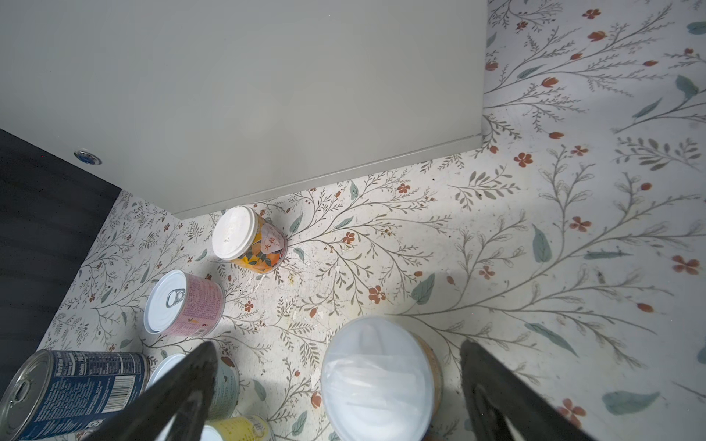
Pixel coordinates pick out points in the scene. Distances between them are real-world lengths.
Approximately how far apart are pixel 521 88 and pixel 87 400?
0.630 metres

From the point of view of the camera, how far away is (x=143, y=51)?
0.212 meters

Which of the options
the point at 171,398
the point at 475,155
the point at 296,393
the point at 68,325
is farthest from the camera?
the point at 68,325

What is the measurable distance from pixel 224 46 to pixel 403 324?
286mm

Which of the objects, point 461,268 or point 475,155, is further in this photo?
point 475,155

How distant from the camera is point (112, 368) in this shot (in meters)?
0.327

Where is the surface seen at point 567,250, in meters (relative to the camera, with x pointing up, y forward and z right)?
(-0.029, 0.216, 0.199)

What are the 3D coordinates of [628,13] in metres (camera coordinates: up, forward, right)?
(0.216, 0.283, 0.331)

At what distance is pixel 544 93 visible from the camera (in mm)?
286

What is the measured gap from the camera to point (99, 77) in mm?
235

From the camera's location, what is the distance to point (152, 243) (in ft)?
1.654

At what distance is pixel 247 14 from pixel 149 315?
0.344 m

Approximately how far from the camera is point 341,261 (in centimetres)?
30.6

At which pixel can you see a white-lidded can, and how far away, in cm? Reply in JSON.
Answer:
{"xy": [378, 377], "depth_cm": 16.1}

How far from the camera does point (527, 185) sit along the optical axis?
0.253 meters

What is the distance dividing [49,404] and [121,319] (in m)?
0.190

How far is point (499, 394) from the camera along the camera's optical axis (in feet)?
0.235

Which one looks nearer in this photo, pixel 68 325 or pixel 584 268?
pixel 584 268
